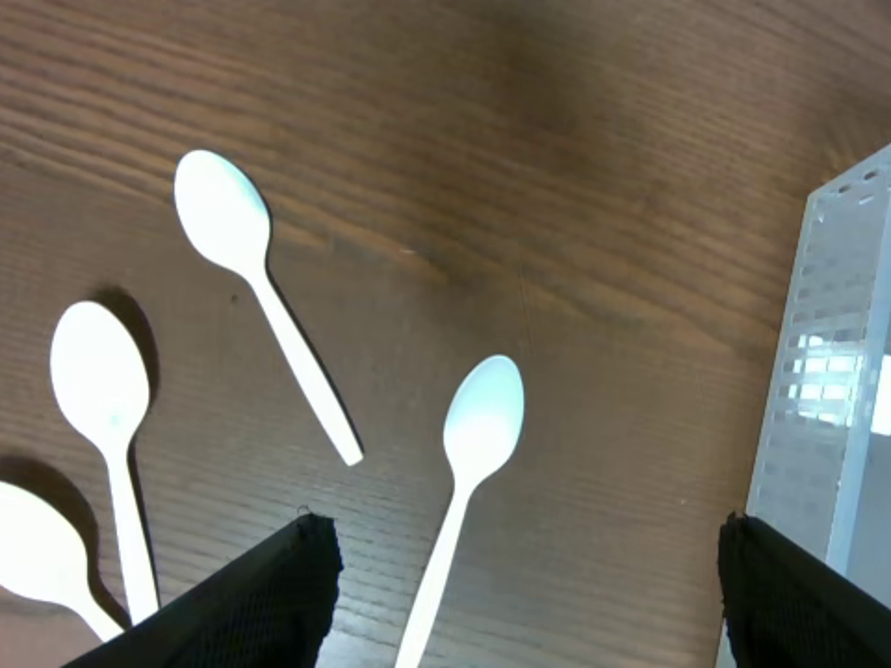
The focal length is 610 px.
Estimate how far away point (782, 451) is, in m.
0.31
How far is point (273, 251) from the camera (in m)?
0.29
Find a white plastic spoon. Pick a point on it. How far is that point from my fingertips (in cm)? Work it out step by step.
Where the fingertips would meet: at (516, 548), depth ≈ 9.5 cm
White plastic spoon: at (483, 425), depth ≈ 30.2 cm
Ahead = object depth - fingertip depth = 30.2 - 9.5 = 20.7 cm
Right of the fingertips ≈ -1.9 cm
Down from the fingertips ≈ 1.1 cm
Straight-line distance = √(ahead² + right² + down²) = √(20.7² + (-1.9)² + 1.1²) = 20.8 cm
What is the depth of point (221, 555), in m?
0.28
